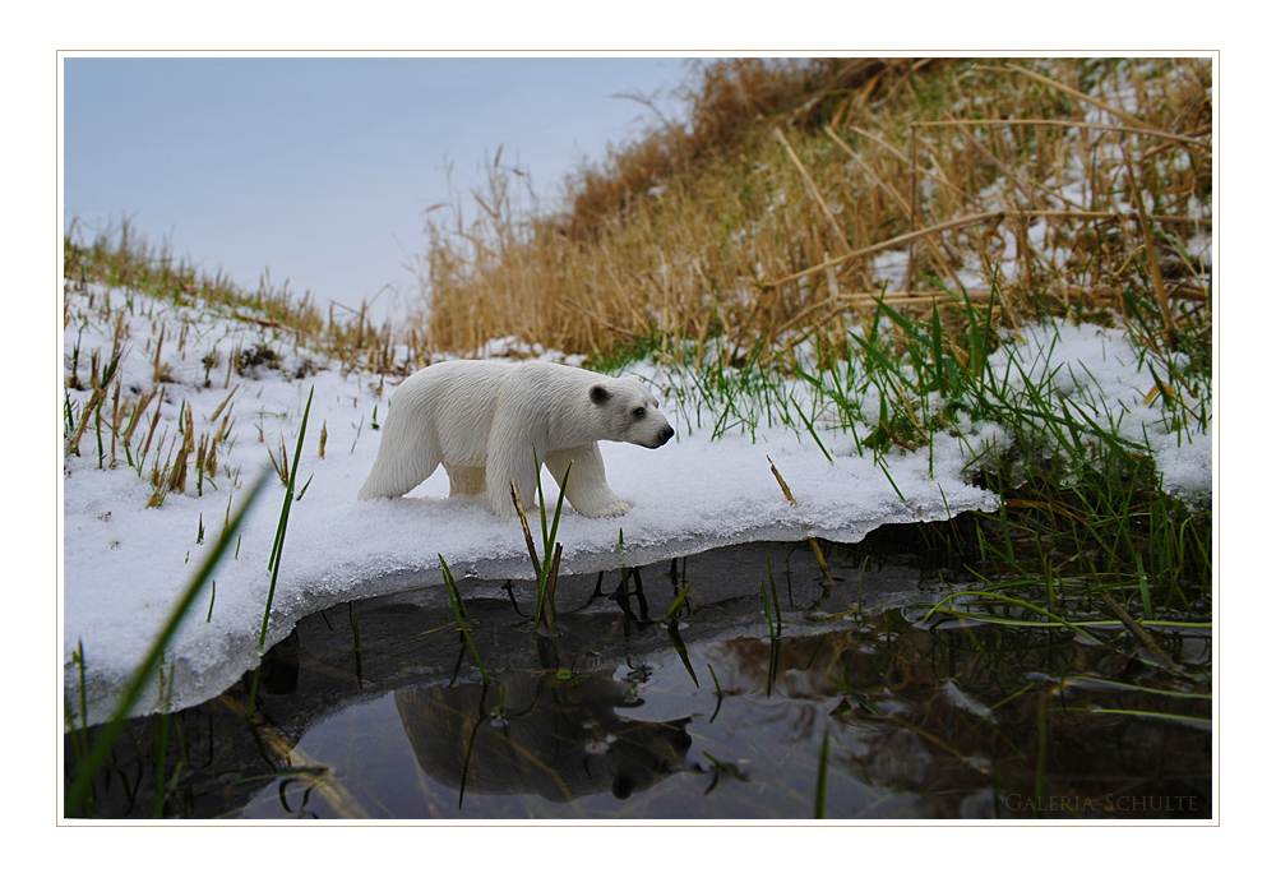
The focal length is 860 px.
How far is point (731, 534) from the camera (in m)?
0.31
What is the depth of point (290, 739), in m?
0.22
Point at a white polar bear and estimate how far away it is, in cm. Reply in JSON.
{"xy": [509, 431], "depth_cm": 30.4}
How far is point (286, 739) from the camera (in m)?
0.22
